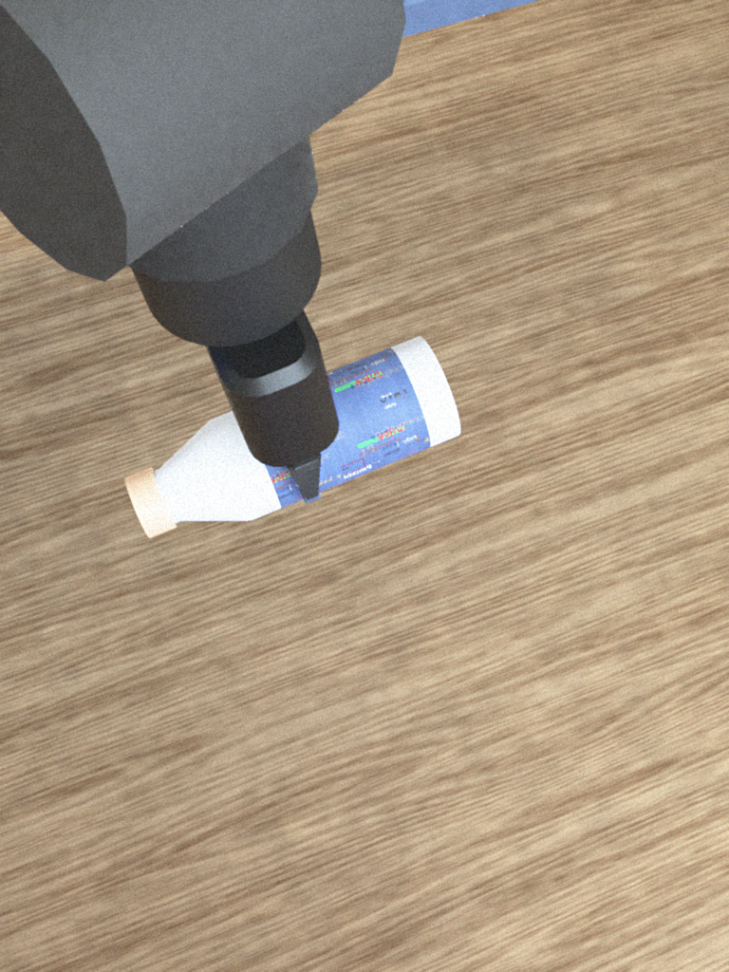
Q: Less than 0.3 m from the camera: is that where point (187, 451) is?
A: no
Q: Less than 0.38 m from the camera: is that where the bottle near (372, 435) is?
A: no
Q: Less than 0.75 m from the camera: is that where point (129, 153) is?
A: yes
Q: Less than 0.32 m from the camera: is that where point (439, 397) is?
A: no
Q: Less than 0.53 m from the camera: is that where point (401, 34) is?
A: yes
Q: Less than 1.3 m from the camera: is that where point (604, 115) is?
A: no
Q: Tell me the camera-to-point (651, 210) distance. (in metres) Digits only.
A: 1.815
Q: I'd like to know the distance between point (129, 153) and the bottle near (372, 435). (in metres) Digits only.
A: 0.259
